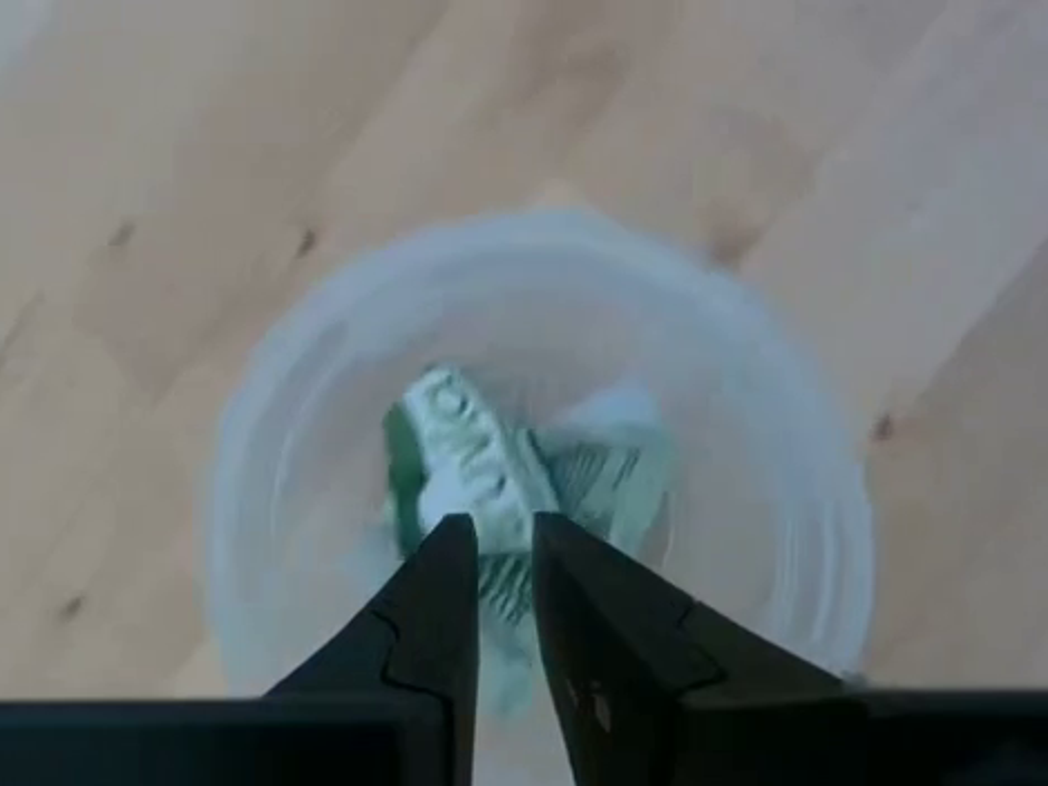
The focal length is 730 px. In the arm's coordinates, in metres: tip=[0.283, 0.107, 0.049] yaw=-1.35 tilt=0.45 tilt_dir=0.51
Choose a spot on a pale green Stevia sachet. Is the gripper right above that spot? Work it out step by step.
Pale green Stevia sachet: at (465, 456)
Where the gripper would land: (507, 516)
Error right in the picture ≈ -0.008 m
Error up in the picture ≈ 0.013 m
Picture right, in the arm's axes = (cos(yaw), sin(yaw)) = (cos(-1.35), sin(-1.35)) = (0.219, -0.976)
Picture up, in the arm's axes = (-sin(yaw), cos(yaw)) = (0.976, 0.219)
Move = error right * picture right + error up * picture up = -0.008 * (0.219, -0.976) + 0.013 * (0.976, 0.219) = (0.011, 0.011) m
Goal = tip + move = (0.283, 0.107) + (0.011, 0.011) = (0.294, 0.118) m
Length of the move = sqrt(0.011^2 + 0.011^2) = 0.016 m
Lined up (within 0.02 m)? 0.016 < 0.02, so yes
